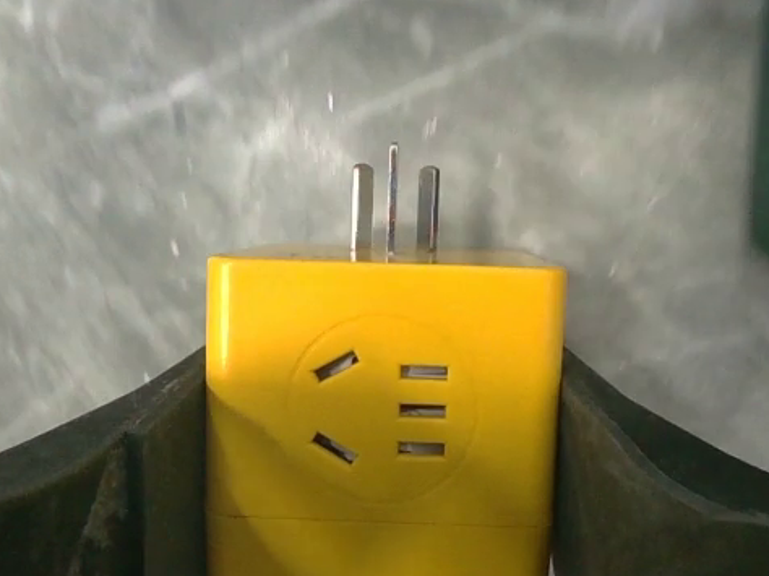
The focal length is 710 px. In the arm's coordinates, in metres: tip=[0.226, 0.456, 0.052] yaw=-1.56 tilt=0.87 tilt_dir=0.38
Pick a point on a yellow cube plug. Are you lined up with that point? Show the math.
Yellow cube plug: pixel (383, 354)
Where the gripper would land if lowered straight down: (386, 351)
Offset right in the image: about 0.015 m
Offset up in the image: about 0.007 m
Image right, in the arm's axes = (cos(yaw), sin(yaw)) = (cos(-1.56), sin(-1.56)) = (0.011, -1.000)
Image up, in the arm's axes = (-sin(yaw), cos(yaw)) = (1.000, 0.011)
Move = offset right * image right + offset up * image up = 0.015 * (0.011, -1.000) + 0.007 * (1.000, 0.011) = (0.007, -0.015) m
Target = tip + move = (0.226, 0.456) + (0.007, -0.015) = (0.233, 0.441) m
Distance to move = sqrt(0.007^2 + (-0.015)^2) = 0.017 m
Lined up (within 0.02 m)? 0.017 < 0.02, so yes
